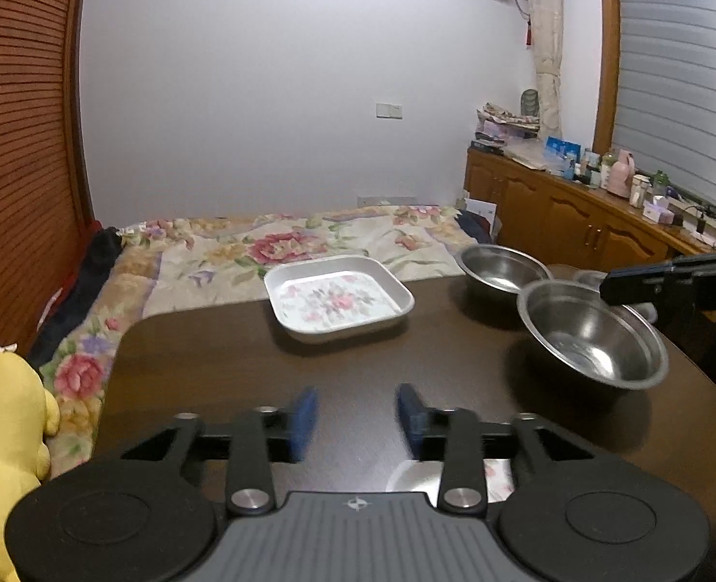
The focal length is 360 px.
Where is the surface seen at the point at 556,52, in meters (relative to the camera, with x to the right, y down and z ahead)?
(1.234, -1.525, 1.652)

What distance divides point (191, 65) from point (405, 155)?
1.436 metres

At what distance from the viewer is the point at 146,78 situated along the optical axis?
4.958 feet

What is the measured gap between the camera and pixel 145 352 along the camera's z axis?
0.329m

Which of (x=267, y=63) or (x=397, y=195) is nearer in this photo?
(x=267, y=63)

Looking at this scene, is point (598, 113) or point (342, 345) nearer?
point (342, 345)

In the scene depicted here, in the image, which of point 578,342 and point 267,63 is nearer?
point 578,342

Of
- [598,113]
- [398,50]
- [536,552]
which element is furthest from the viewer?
[398,50]

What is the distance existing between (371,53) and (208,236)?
147.5 cm

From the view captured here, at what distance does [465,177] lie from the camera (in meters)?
2.383

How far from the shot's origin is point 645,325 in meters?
0.300

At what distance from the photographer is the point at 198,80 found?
1.626m

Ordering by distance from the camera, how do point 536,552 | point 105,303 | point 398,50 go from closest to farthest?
1. point 536,552
2. point 105,303
3. point 398,50

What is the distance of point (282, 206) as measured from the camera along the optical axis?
215.1 cm

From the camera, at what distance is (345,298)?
0.425 metres

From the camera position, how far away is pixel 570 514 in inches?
1.87

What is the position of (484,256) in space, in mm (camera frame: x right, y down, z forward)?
(176, -49, 482)

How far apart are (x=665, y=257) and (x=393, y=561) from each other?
154.3 cm

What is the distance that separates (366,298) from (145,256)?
3.104ft

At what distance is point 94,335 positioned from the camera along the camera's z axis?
66.1 centimetres

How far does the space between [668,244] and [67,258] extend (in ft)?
6.910

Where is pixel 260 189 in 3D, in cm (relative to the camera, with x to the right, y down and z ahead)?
(-58.2, -61.2, 205.5)

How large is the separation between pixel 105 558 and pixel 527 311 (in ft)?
1.184
